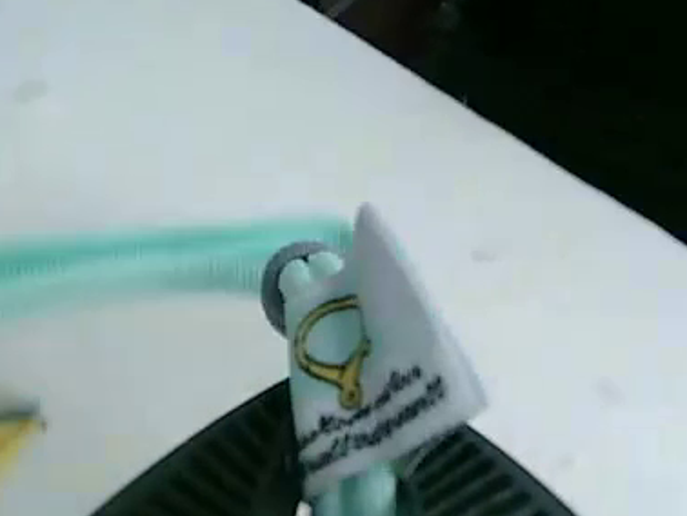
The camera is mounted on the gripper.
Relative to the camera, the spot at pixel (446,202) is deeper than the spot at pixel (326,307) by 14.0 inches.
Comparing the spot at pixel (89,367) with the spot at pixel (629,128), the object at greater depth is the spot at pixel (629,128).
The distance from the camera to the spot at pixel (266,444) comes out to 4.5 inches.
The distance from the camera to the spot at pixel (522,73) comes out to 27.7 inches.
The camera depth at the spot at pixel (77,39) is 19.7 inches.
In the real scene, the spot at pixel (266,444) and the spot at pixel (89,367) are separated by 11.6 inches, point to point.
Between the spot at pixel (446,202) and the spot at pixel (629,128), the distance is 11.2 inches.
